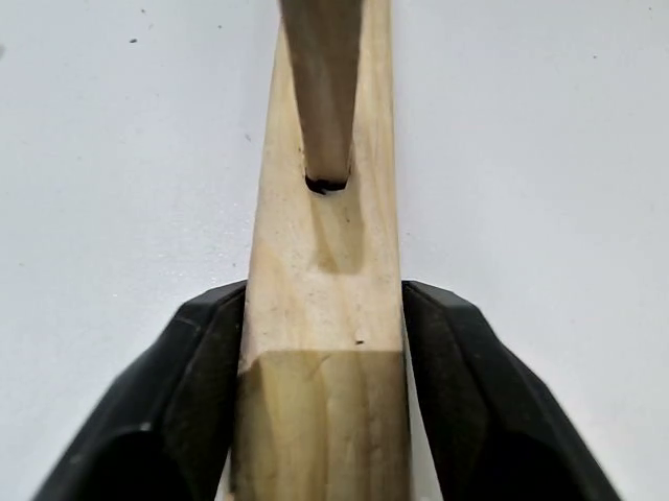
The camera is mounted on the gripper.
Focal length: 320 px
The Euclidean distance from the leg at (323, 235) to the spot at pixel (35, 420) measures 0.091 meters.
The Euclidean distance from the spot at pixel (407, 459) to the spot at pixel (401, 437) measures 0.005 meters.
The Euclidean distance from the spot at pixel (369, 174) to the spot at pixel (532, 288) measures 0.066 meters.
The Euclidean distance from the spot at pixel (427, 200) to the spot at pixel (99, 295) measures 0.108 meters.
